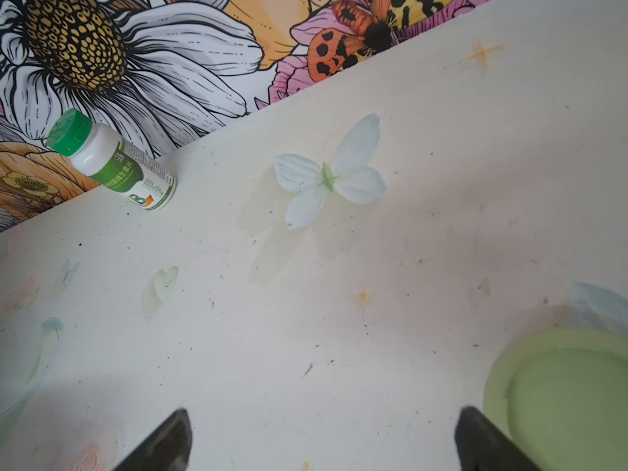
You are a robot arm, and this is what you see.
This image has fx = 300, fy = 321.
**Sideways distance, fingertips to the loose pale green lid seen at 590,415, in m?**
Right 0.118 m

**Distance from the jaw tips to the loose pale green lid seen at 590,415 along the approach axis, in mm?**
27 mm

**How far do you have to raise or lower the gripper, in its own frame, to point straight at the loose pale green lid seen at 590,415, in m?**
Down 0.033 m

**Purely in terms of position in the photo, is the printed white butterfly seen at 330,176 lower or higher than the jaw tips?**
Higher

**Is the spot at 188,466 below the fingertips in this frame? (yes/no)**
Yes

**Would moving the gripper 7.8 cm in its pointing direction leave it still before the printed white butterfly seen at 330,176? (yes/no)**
Yes

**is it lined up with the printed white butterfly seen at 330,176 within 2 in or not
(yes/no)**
Yes

